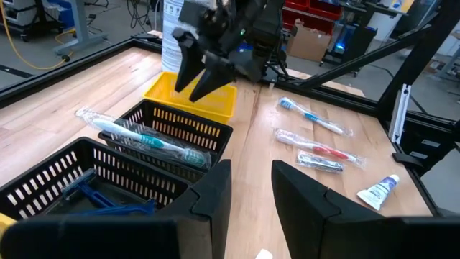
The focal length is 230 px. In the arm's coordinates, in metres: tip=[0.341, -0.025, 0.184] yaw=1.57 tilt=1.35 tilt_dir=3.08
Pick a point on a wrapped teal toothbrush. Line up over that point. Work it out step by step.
Wrapped teal toothbrush: pixel (144, 138)
Going straight down, the gripper lands: below the image
Offset right in the image ≈ -0.099 m
Offset up in the image ≈ 0.173 m
Image right, in the arm's axes = (cos(yaw), sin(yaw)) = (cos(1.57), sin(1.57)) = (0.001, 1.000)
Image up, in the arm's axes = (-sin(yaw), cos(yaw)) = (-1.000, 0.001)
Move = offset right × image right + offset up × image up = -0.099 × (0.001, 1.000) + 0.173 × (-1.000, 0.001) = (-0.173, -0.099) m
Goal = tip + move = (0.341, -0.025) + (-0.173, -0.099) = (0.168, -0.124) m
Distance to move = √((-0.173)² + (-0.099)²) = 0.199 m
Lined up before the move (within 0.02 m)? 0.199 ≥ 0.02, so no
